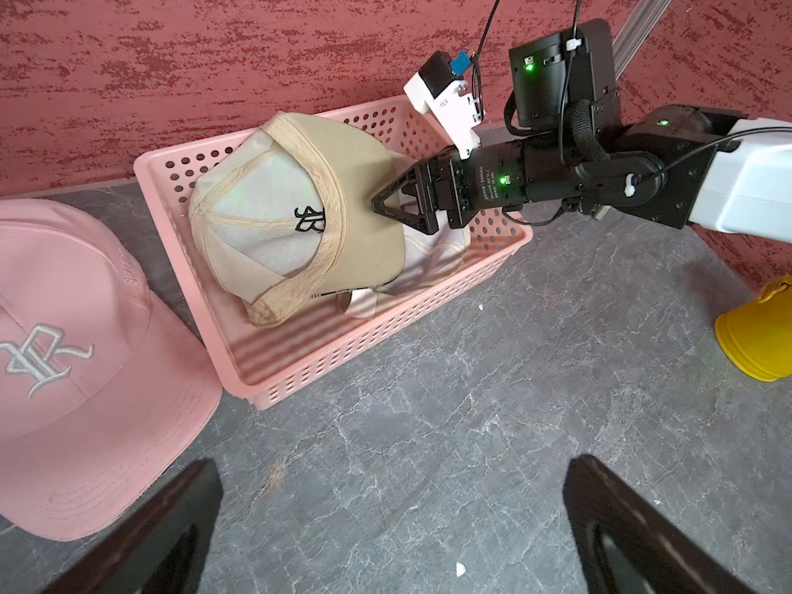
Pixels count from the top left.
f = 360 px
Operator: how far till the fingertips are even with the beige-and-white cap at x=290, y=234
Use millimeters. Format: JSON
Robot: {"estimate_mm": 320}
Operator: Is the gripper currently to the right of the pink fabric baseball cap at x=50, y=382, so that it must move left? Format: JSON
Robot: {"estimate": true}
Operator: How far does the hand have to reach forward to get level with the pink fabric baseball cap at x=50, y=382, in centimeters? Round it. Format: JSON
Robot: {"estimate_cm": 13}
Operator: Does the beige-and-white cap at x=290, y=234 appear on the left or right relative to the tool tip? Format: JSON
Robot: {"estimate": "left"}
